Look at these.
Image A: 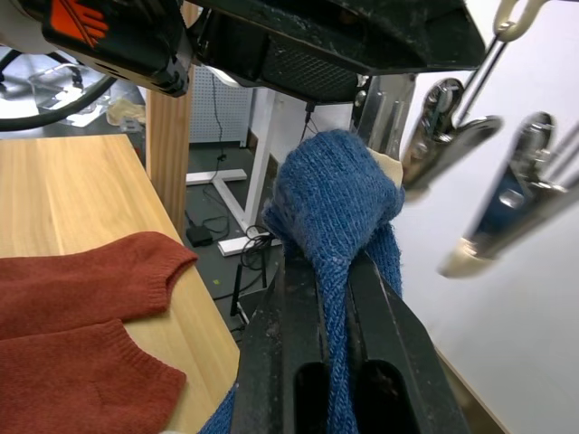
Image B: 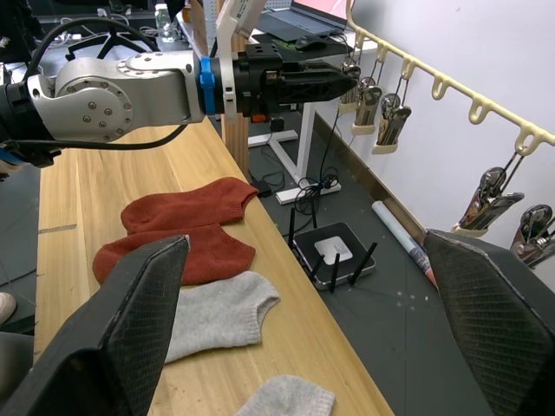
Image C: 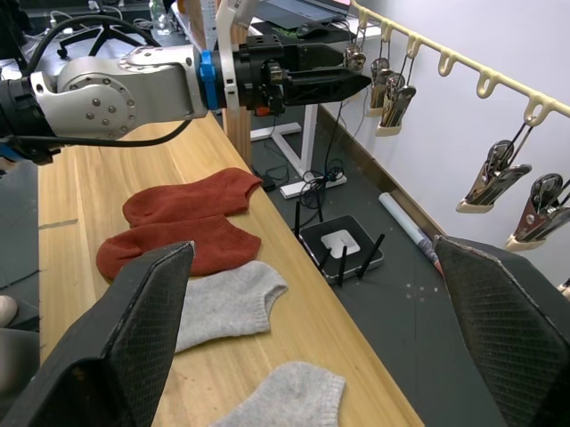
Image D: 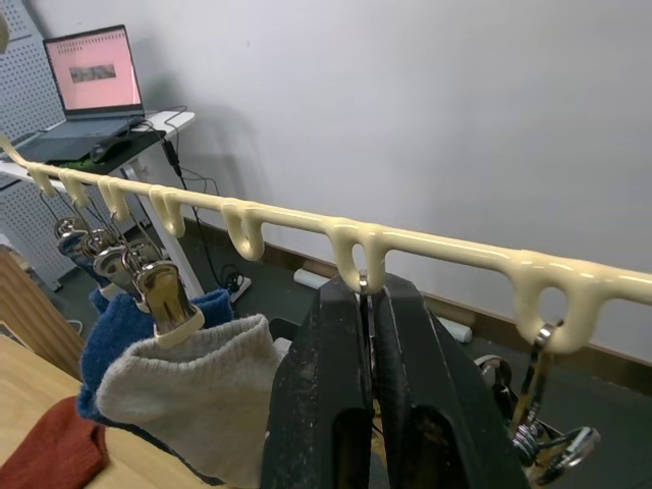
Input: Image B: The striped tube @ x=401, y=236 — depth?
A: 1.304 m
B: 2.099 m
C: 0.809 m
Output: A
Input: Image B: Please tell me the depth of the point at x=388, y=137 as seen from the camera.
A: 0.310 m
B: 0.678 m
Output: A
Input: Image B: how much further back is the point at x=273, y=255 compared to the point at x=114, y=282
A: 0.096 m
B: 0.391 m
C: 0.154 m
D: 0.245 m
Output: B
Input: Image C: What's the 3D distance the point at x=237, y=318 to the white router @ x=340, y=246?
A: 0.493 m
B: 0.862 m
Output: B
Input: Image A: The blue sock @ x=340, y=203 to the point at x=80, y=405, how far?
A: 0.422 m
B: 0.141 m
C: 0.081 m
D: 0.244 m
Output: D
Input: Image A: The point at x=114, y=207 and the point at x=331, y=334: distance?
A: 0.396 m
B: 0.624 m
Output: A
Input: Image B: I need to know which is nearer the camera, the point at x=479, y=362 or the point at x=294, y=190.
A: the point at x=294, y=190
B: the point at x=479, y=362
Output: B
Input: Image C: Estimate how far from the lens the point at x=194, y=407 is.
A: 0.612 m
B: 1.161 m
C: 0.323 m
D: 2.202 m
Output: C
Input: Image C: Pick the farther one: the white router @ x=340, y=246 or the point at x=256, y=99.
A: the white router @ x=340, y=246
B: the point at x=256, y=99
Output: A
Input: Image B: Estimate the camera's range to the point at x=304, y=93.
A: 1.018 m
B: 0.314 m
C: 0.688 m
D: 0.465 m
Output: B
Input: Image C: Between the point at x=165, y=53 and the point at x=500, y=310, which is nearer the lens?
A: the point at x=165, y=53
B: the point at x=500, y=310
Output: B
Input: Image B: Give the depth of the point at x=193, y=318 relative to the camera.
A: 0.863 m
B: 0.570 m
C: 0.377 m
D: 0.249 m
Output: C
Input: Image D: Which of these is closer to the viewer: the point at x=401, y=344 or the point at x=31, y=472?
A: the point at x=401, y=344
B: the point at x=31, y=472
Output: A
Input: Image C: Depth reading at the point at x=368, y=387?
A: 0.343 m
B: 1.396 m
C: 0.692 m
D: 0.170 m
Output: A
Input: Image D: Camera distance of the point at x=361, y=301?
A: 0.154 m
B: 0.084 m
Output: B
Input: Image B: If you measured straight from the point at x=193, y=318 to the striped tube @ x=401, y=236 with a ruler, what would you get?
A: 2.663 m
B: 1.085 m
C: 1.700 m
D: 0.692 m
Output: B
